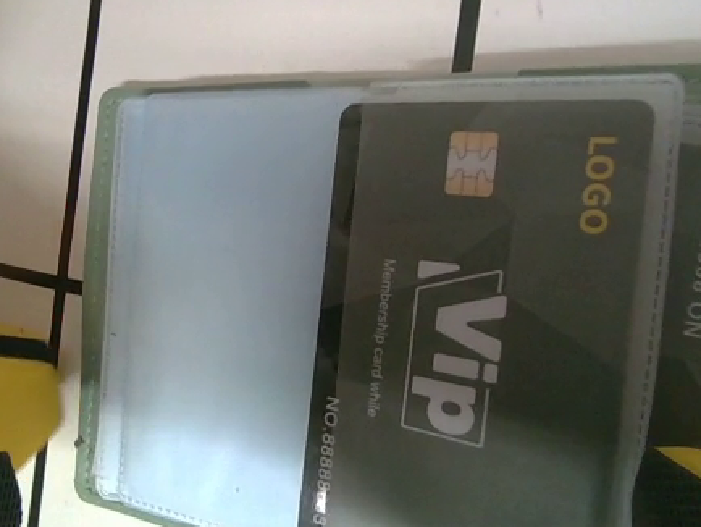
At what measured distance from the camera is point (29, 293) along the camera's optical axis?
6.70 inches

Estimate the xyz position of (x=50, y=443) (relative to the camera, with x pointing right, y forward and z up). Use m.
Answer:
(-0.080, 0.166, -0.048)

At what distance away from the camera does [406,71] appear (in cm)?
13.0

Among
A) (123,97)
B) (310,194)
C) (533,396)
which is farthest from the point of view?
(123,97)

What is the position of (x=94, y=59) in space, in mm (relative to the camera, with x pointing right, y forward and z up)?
(-67, 162, 54)

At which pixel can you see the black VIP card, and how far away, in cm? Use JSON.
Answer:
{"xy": [488, 343], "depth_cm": 10.9}

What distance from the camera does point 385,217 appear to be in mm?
117

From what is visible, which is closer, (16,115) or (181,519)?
(181,519)

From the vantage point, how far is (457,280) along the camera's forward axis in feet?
0.36

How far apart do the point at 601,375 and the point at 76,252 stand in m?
0.13

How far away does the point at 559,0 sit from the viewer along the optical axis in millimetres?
119

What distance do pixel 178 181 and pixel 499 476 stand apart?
0.303 ft

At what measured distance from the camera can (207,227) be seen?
0.14 metres

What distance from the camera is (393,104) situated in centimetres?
11.8

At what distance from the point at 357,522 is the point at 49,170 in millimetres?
121

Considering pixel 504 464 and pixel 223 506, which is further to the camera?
pixel 223 506

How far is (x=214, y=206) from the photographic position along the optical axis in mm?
141
